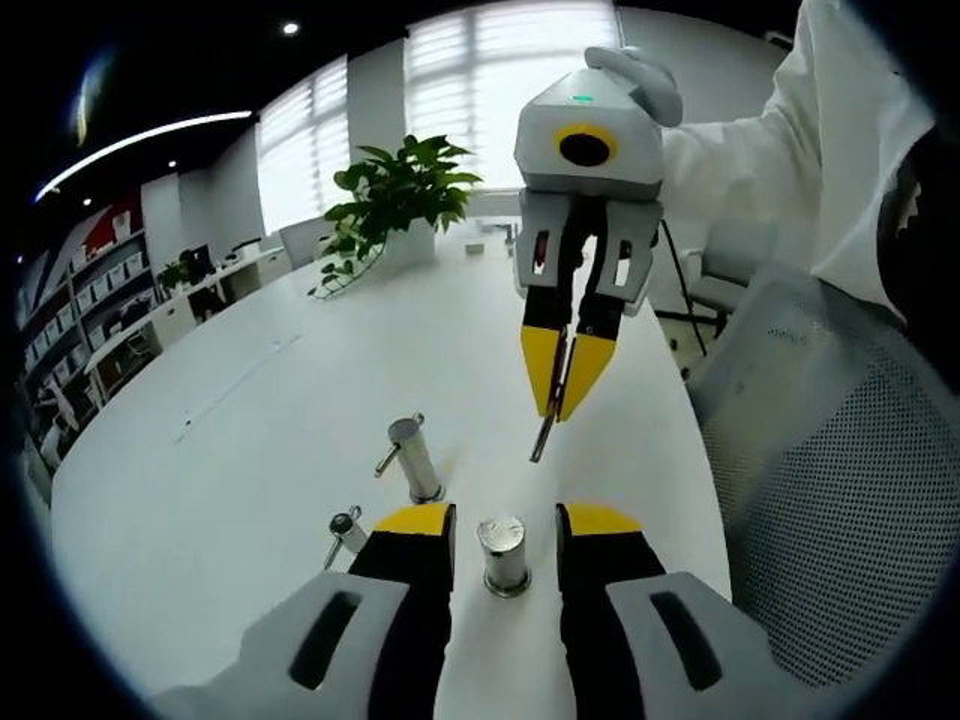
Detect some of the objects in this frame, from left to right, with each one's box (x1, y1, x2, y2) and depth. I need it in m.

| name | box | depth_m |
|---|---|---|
| white window blind | [258, 57, 350, 232] | 2.243 |
| green potted plant | [321, 135, 482, 291] | 0.665 |
| metal cylinder with handle | [324, 506, 368, 570] | 0.119 |
| silver metal cylinder | [330, 513, 368, 555] | 0.121 |
| silver metal cylinder | [375, 414, 444, 504] | 0.170 |
| silver metal cylinder | [477, 516, 531, 598] | 0.116 |
| grey mesh chair | [690, 220, 777, 336] | 1.523 |

